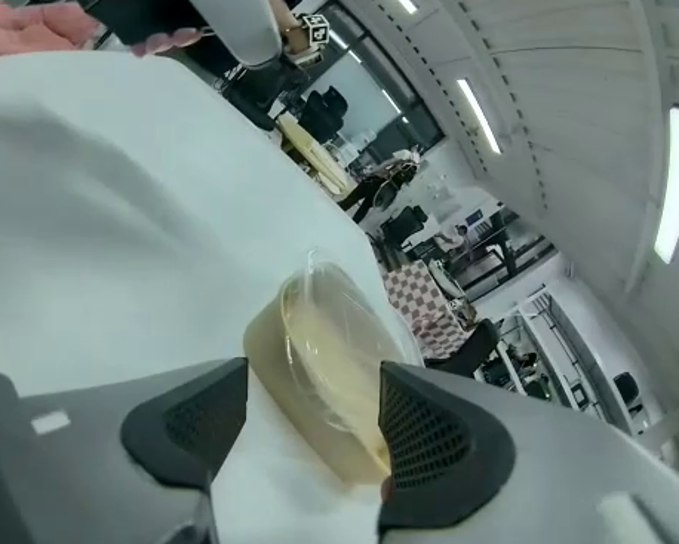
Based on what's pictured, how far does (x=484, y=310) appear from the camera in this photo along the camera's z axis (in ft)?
24.556

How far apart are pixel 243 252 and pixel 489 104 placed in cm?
419.5

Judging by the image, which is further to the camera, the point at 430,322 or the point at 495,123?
the point at 495,123

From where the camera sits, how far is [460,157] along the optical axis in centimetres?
435.2

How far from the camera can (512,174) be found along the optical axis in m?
3.414

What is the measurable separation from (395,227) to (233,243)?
412.5 cm

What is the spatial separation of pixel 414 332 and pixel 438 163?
4.252 meters

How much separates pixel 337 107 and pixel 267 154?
2.031 metres

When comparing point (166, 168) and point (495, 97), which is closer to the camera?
point (166, 168)

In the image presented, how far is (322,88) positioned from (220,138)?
507.4 cm

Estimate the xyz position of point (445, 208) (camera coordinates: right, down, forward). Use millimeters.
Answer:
(2433, -1417, 4801)

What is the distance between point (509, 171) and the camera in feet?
11.324

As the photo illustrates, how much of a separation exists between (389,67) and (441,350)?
5.213 metres

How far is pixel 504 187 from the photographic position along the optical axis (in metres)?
4.004

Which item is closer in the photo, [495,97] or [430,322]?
[430,322]

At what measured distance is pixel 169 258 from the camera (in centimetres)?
15.0

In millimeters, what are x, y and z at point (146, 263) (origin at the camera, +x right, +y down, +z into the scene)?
(-145, -5, 133)

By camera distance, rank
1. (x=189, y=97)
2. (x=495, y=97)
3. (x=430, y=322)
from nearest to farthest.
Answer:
(x=189, y=97) → (x=430, y=322) → (x=495, y=97)

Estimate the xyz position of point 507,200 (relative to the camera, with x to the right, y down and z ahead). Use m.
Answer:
(3.413, -1.366, 3.886)

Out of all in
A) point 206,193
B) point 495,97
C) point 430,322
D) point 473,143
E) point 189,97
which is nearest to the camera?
point 206,193

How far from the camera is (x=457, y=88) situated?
302.7cm

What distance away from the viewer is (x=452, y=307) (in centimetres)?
178.5

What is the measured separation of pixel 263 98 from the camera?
1.825 meters
